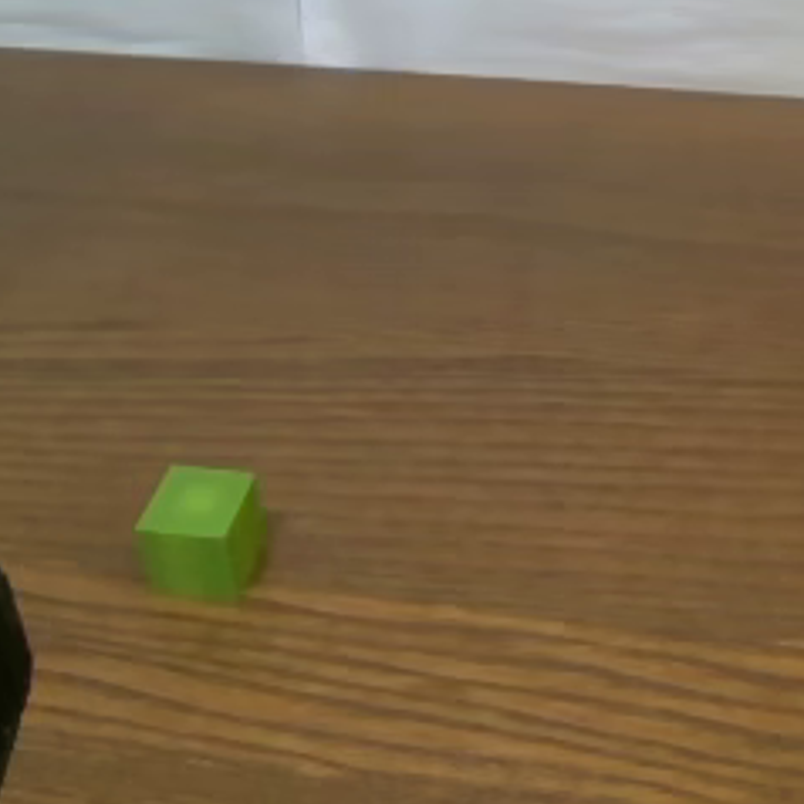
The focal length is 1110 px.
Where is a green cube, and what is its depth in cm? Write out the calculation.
Pixel: (201, 528)
Edge pixels: (136, 527), (261, 538)
Size in the image = √((261 - 136)² + (538 - 527)²) = 125 px
Actual size ≈ 3.5 cm
Distance = focal length × actual size / size in the image = 1110 × 3.5 / 125 = 31.1 cm
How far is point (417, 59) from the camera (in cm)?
65.4
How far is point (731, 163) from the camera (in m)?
0.563
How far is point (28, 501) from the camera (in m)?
0.353
